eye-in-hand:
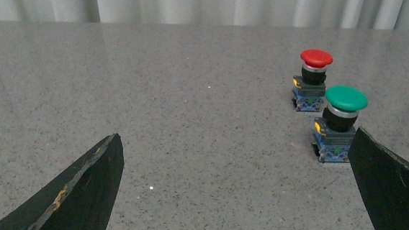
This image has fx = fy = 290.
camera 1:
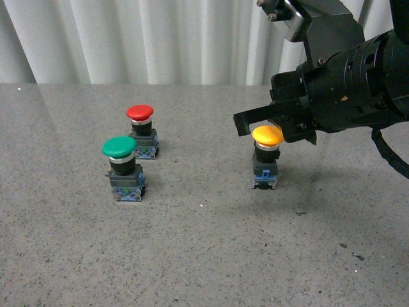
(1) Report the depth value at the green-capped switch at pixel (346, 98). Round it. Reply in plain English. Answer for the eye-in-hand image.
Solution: The green-capped switch at pixel (346, 98) appears at a camera distance of 0.27 metres.
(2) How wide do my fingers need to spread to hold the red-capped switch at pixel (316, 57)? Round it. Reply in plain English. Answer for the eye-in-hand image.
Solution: For the red-capped switch at pixel (316, 57), the width is 0.04 metres.
